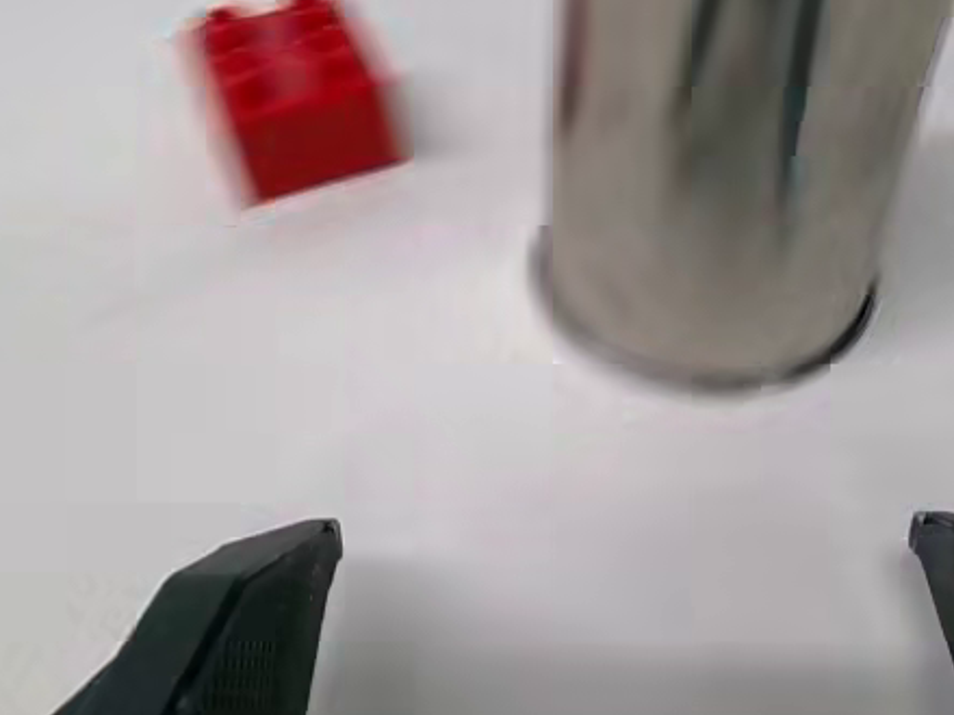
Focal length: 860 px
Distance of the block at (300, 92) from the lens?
15.0 cm
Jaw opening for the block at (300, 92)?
2.8 cm
